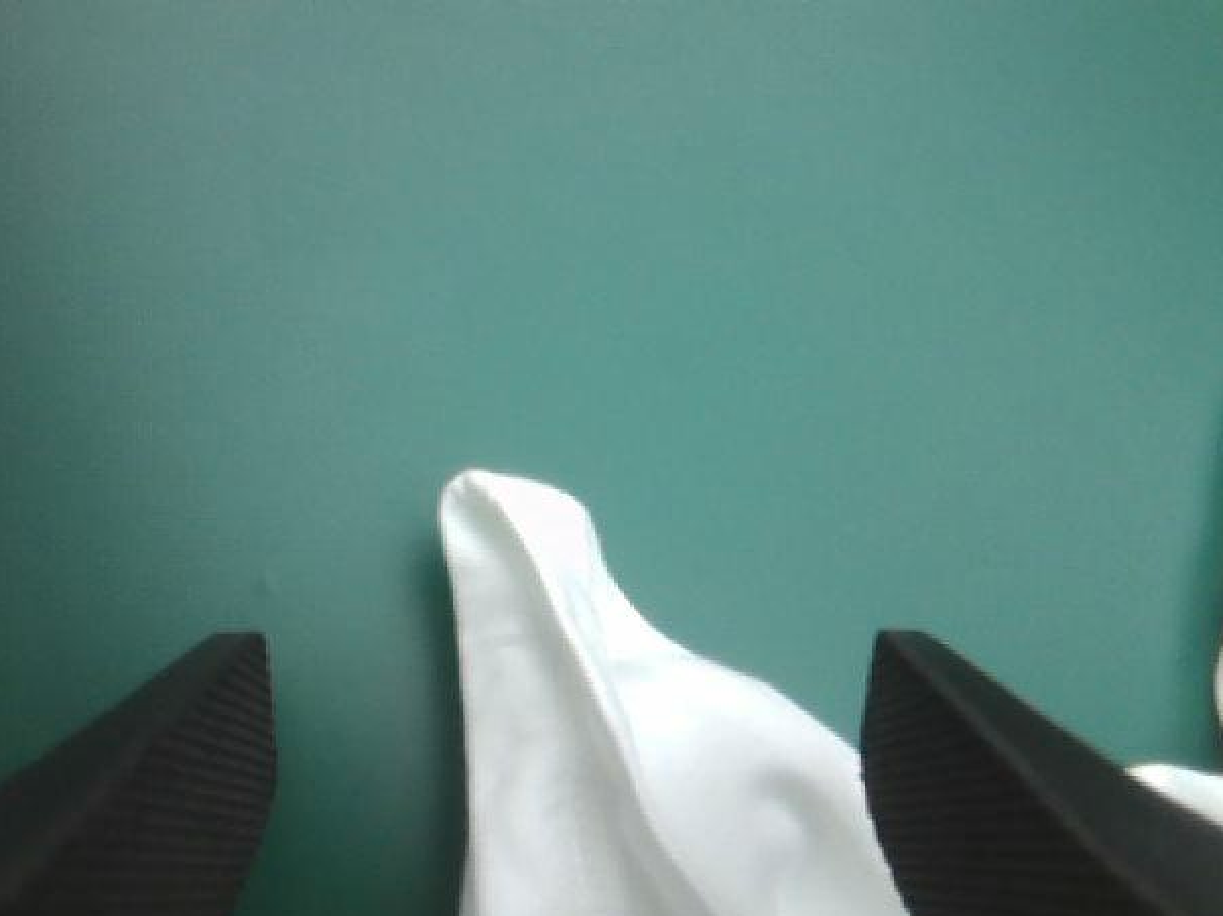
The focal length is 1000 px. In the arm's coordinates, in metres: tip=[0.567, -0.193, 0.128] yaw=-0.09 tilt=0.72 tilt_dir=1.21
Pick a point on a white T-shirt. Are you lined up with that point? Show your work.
White T-shirt: pixel (596, 793)
Where the gripper would land, going straight down: (520, 721)
Offset right in the image ≈ 0.012 m
Offset up in the image ≈ -0.011 m
Image right, in the arm's axes = (cos(yaw), sin(yaw)) = (cos(-0.09), sin(-0.09)) = (0.996, -0.090)
Image up, in the arm's axes = (-sin(yaw), cos(yaw)) = (0.090, 0.996)
Move = offset right * image right + offset up * image up = 0.012 * (0.996, -0.090) + (-0.011) * (0.090, 0.996) = (0.011, -0.012) m
New position = tip + move = (0.567, -0.193) + (0.011, -0.012) = (0.578, -0.205) m
Distance to move = sqrt(0.011^2 + (-0.012)^2) = 0.016 m
Lined up (within 0.02 m)? 0.016 < 0.02, so yes
